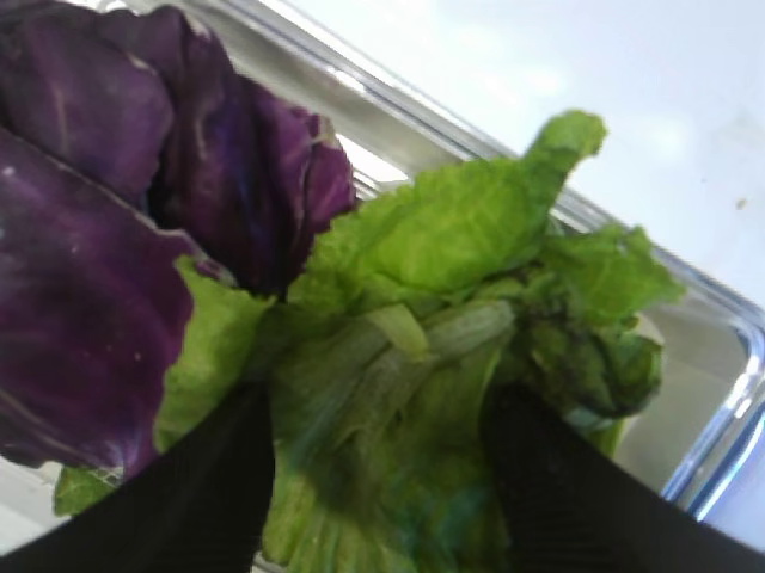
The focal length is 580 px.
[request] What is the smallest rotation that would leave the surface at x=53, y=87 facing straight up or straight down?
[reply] 21 degrees
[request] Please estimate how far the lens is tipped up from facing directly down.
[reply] 9 degrees
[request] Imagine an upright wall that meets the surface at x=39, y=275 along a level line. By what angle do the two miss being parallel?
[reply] 76 degrees
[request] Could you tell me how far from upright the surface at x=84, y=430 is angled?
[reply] 64 degrees
